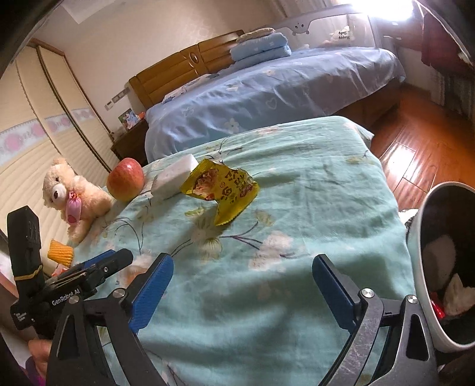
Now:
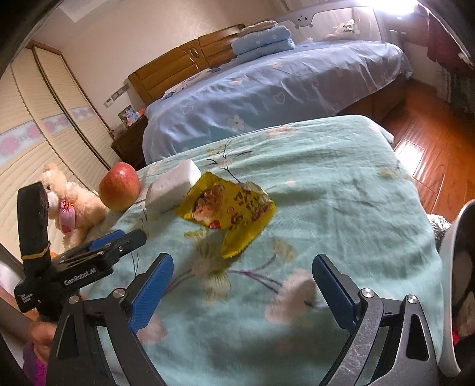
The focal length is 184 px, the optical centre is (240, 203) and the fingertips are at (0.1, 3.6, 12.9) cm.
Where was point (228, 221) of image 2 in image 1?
[220, 193]
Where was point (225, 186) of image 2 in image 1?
[219, 169]
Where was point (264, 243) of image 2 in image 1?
[249, 214]
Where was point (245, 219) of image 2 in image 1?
[234, 193]
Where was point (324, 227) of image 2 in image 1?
[297, 201]
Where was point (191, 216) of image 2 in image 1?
[192, 192]
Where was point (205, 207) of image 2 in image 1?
[203, 185]
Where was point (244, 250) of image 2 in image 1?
[233, 220]
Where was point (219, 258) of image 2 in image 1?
[213, 227]
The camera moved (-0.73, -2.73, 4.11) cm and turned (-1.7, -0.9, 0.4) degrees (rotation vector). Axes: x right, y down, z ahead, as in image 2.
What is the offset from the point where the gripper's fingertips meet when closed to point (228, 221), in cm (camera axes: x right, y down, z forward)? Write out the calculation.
Match in image 1: (220, 193)
Lens distortion: small
Without the rotation = (220, 193) rotated by (1.7, 0.9, -0.4) degrees = (223, 188)
Disparity in y = 188 - 221 = -33 px
Pixels from centre = 188 - 203 = -15 px
Depth = (focal length × move down - pixels from centre × move ahead) / disparity = (184 × (-2.73) - (-15) × 4.11) / (-33) = (-502.32 - (-61.65)) / (-33) = -440.67 / (-33) = 13.4 cm
Right of the camera = (x - centre x) × depth / focal length = (228 - 240) × 13.4 / 184 = -0.9 cm
Down from the camera = (y - centre y) × depth / focal length = (221 - 203) × 13.4 / 184 = 1.3 cm
Offset = (right, down, depth) - fingertips = (-0.9, 1.3, 13.4) - (0.1, 3.6, 12.9) = (-1.0, -2.3, 0.5) cm
Is that point where the fingertips would close? no
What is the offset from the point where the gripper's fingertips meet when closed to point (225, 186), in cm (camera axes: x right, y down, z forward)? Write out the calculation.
Match in image 1: (219, 169)
Lens distortion: too large to triangulate
Estimated depth ≈ 14.1 cm
Right of the camera = (x - centre x) × depth / focal length = (225 - 240) × 14.1 / 184 = -1.1 cm
Down from the camera = (y - centre y) × depth / focal length = (186 - 203) × 14.1 / 184 = -1.3 cm
Offset = (right, down, depth) - fingertips = (-1.1, -1.3, 14.1) - (0.1, 3.6, 12.9) = (-1.2, -4.9, 1.2) cm
Is that point where the fingertips would close? no
